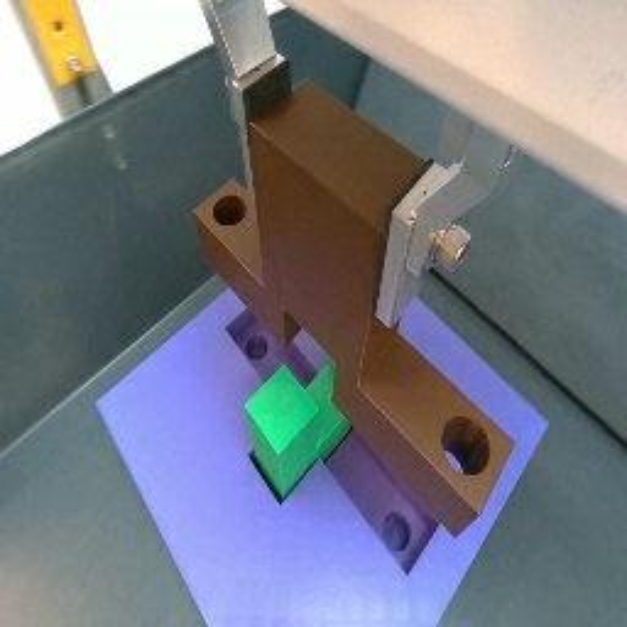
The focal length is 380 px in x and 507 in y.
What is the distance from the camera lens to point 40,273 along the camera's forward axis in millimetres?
290

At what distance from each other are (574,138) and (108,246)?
0.334 m

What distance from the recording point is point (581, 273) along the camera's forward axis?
1.067 feet

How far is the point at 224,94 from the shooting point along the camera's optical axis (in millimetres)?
345

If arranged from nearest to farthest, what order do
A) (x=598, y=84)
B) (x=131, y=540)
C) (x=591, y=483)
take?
(x=598, y=84)
(x=131, y=540)
(x=591, y=483)

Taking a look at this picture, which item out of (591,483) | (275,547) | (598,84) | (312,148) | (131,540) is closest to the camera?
(598,84)

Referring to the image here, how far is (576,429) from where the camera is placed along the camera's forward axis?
325mm

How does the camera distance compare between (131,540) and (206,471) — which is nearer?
(206,471)

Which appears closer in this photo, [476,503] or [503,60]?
[503,60]

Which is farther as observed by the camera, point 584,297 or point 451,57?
point 584,297

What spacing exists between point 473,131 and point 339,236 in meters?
0.048

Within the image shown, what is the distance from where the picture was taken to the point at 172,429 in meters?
0.265

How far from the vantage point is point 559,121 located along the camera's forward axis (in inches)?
2.43

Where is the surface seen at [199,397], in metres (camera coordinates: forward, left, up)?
(0.276, 0.077, -0.046)

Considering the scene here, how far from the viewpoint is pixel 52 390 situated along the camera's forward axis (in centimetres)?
32.3

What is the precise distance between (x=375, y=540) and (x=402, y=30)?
21.7 cm

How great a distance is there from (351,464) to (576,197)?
0.846 ft

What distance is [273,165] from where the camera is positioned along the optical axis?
13.6cm

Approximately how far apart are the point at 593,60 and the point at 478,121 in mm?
18

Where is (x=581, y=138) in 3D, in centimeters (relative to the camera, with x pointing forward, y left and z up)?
(6.0, -4.4, 2.1)

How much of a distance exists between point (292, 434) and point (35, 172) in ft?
0.761

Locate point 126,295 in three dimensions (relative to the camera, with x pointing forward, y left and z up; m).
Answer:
(0.343, 0.163, 0.012)

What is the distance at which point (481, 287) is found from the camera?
372 millimetres
